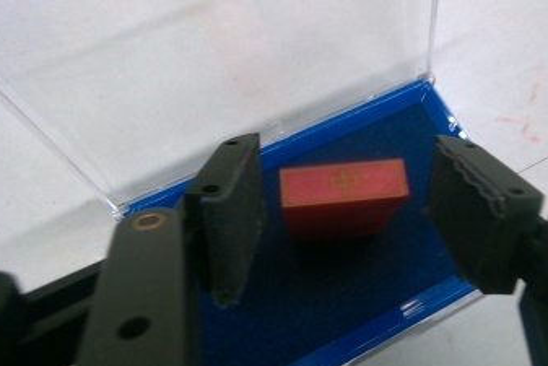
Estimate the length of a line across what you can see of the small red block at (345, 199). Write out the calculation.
Actual size ≈ 3.4 cm
Edges: (281, 205), (409, 194)
Apparent size = sqrt((409 - 281)^2 + (205 - 194)^2) = 128 px
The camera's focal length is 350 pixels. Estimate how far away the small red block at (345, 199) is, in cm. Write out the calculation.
Distance from the camera = focal length * actual size / apparent size = 350 * 3.4 / 128 = 9.3 cm
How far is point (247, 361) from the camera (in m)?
0.12
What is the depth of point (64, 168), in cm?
15.2
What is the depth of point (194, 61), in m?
0.17
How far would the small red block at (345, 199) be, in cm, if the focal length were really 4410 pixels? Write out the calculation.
Distance from the camera = focal length * actual size / apparent size = 4410 * 3.4 / 128 = 117.1 cm
